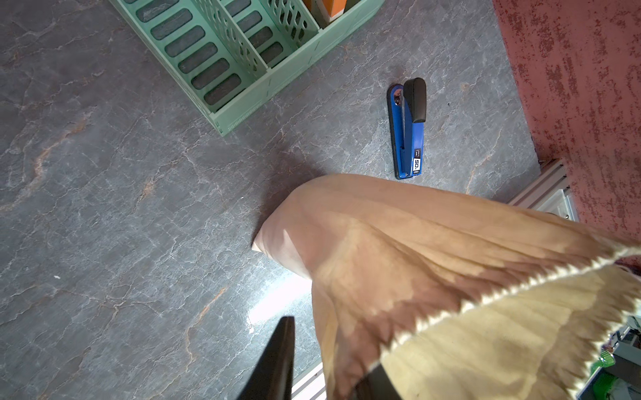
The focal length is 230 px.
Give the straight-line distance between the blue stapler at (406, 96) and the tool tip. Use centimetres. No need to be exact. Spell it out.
thirty-seven centimetres
